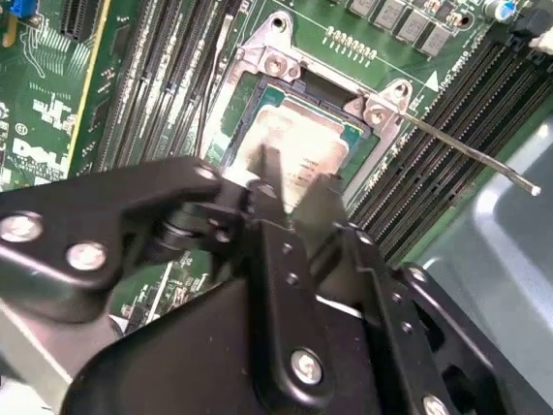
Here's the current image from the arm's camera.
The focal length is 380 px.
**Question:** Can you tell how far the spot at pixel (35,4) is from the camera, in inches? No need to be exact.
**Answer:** 5 inches

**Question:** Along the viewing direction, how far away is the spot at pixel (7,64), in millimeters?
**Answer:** 148 millimeters

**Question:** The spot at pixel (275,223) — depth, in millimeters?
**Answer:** 101 millimeters

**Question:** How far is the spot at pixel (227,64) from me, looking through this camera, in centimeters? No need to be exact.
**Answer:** 15 centimeters

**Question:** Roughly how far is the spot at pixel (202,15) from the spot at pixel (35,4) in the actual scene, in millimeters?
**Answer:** 61 millimeters

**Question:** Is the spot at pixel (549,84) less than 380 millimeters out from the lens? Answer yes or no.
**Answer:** yes

